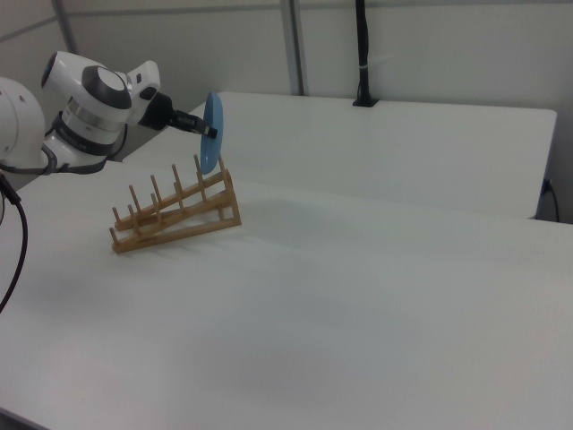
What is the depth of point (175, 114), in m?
1.091
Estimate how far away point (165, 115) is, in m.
1.078
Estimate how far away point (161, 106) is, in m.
1.070
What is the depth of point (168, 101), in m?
1.085
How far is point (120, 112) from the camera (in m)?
0.928
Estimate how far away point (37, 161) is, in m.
0.817
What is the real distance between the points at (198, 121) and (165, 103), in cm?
7.4
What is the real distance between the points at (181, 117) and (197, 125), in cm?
3.6
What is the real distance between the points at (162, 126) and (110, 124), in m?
0.172
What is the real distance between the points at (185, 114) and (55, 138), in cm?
28.0
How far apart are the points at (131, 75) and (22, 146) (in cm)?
36.2
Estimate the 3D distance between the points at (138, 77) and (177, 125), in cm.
13.3
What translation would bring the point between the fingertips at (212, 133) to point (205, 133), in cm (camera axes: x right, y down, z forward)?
-1.2, 0.4, -2.4
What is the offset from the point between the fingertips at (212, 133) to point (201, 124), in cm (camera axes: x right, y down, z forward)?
-1.4, -1.0, -5.9
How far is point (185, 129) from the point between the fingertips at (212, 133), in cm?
7.9
